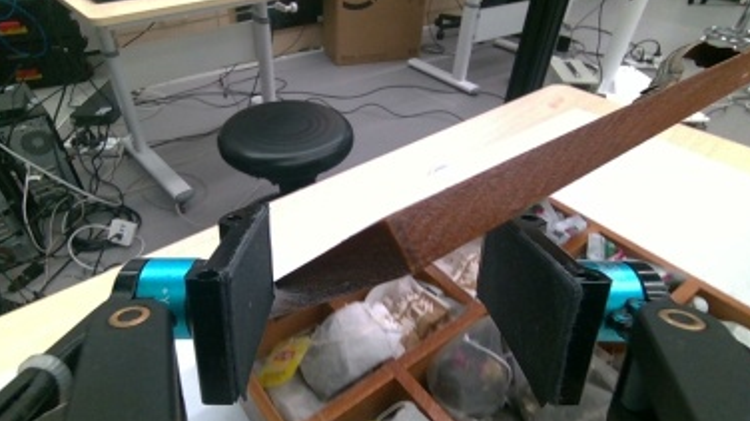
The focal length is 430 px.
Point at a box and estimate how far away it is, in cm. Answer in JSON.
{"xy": [372, 22], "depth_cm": 242.2}
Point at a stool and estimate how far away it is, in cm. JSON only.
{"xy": [288, 138], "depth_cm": 96.3}
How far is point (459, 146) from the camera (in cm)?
52.1
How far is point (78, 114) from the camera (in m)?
1.908
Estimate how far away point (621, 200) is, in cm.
41.6
